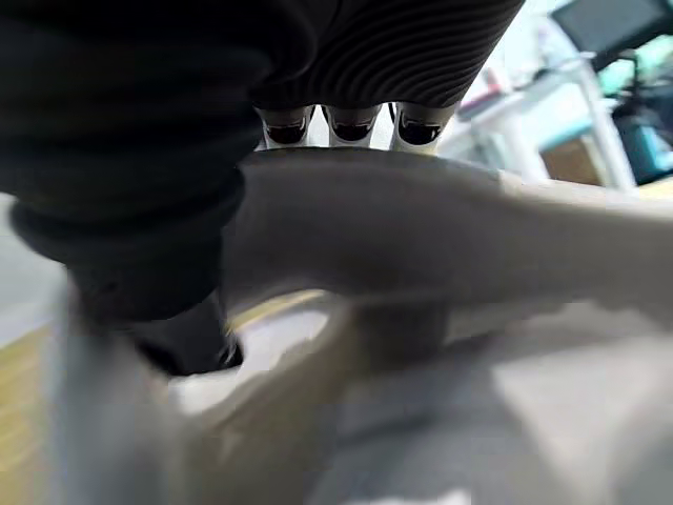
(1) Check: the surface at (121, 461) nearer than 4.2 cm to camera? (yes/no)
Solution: no
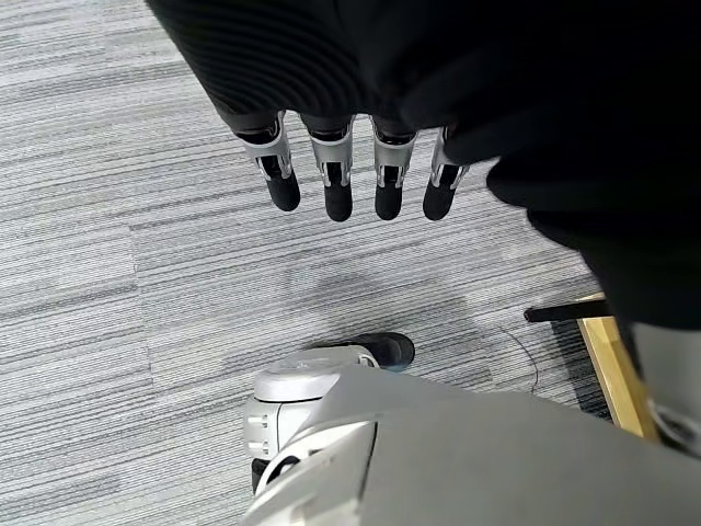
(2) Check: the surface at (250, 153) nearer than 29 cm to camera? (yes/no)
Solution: yes
